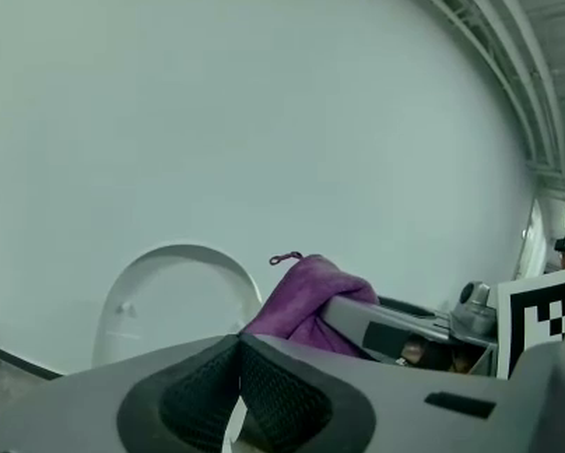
Of the lid near (168,298) and the point at (294,231), the one nearer the lens is the lid near (168,298).
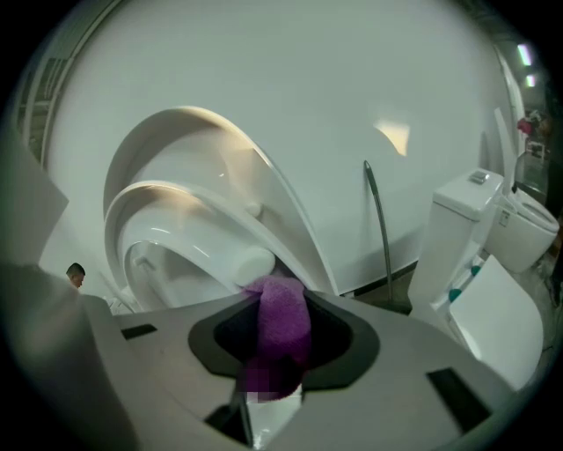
Of the thin metal rod near (383,229) and the cloth near (281,330), the one nearer the lens is the cloth.
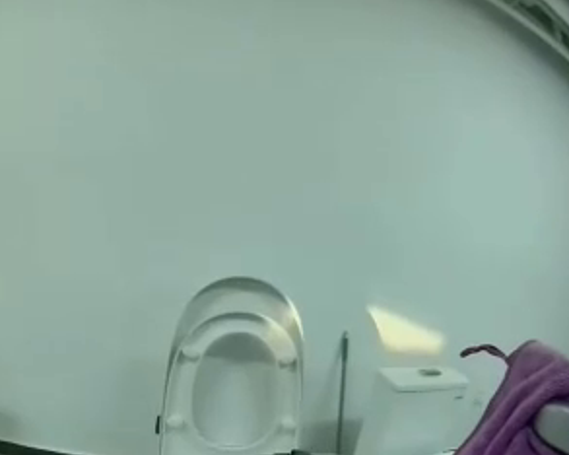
Of the point at (76,249) and the seat near (235,333), the one nearer the lens is the seat near (235,333).
